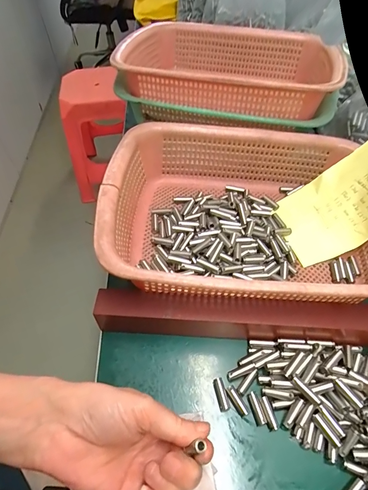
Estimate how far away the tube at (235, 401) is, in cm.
26.0
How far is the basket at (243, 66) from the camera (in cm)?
45.8
